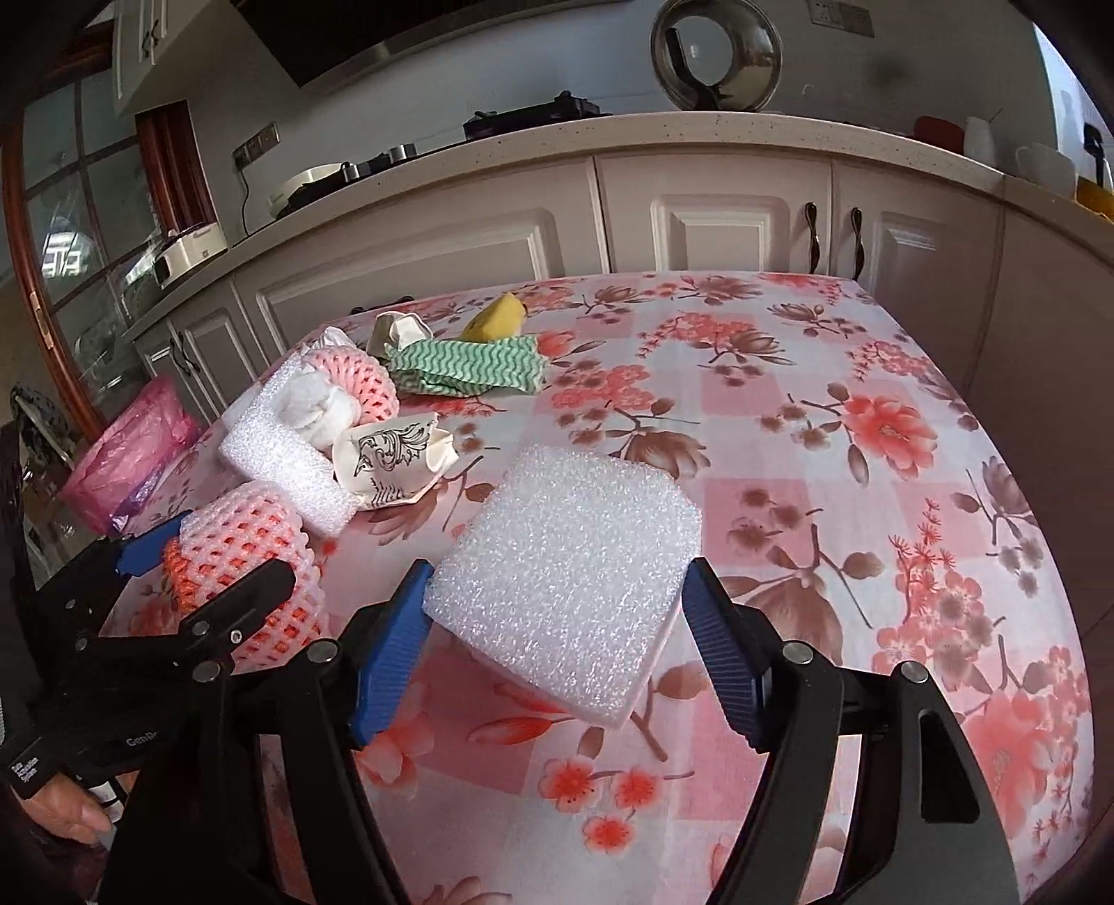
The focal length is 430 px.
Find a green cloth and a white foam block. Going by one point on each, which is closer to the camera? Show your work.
Green cloth: at (431, 365), depth ≈ 30.5 cm
White foam block: at (562, 579), depth ≈ 11.2 cm
Comparison: 11.2 < 30.5
Answer: white foam block
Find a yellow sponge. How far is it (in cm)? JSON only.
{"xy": [500, 321], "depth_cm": 31.4}
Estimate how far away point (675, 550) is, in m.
0.115
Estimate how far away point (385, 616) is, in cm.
8.8
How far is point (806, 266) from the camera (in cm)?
43.8
